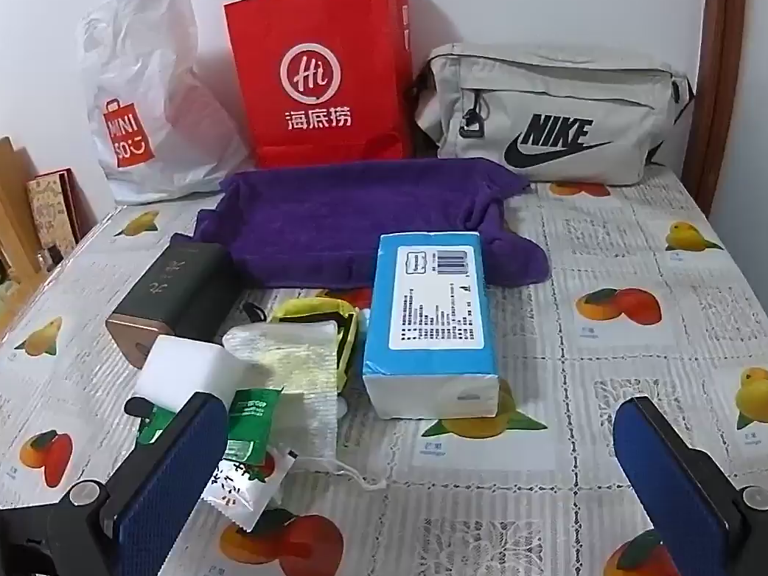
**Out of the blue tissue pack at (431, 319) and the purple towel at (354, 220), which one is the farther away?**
The purple towel.

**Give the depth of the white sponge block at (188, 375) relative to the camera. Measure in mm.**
Approximately 265 millimetres.

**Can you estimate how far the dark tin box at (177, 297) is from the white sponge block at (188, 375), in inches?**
Approximately 4.3 inches.

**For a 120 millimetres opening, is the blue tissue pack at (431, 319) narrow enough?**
Yes.

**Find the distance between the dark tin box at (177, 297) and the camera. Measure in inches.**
Approximately 13.7 inches.

